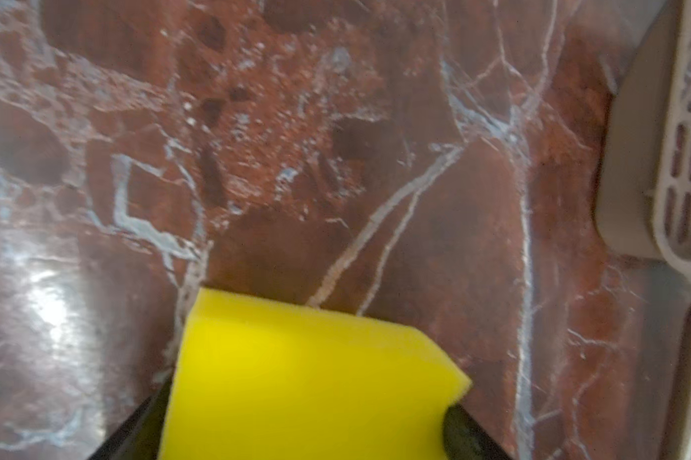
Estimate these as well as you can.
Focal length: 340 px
<question>Advising a photographer using on-camera flash on two matching objects: which risks being overexposed, the yellow sponge at pixel x=312, y=396 or the brown slotted scoop at pixel x=688, y=195?</question>
<answer>the yellow sponge</answer>
<question>If something moved straight from the lens to each object at the same pace, which trip, to the brown slotted scoop at pixel x=688, y=195 or the yellow sponge at pixel x=312, y=396, would be slower?</question>
<answer>the brown slotted scoop</answer>
<question>If a pan meant to centre the brown slotted scoop at pixel x=688, y=195 went the right way but far too far, which edge of the view would the brown slotted scoop at pixel x=688, y=195 drift toward, left or right?</question>
<answer>left</answer>
<question>If a tool must reach the yellow sponge at pixel x=312, y=396 from the side facing the brown slotted scoop at pixel x=688, y=195, is that left or right, from the camera's view?</question>
<answer>right</answer>
